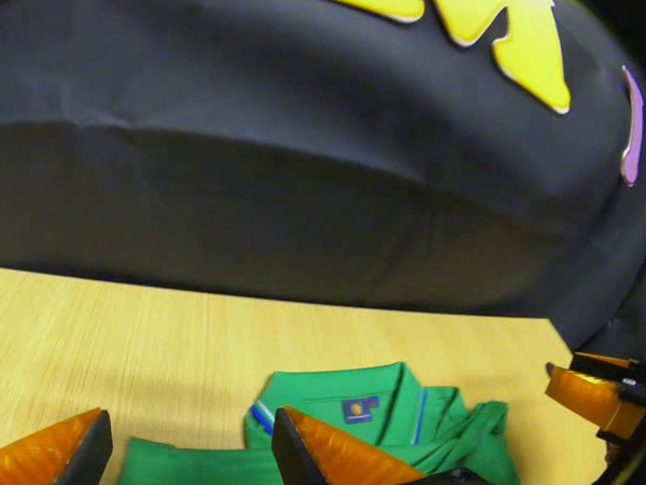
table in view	yep
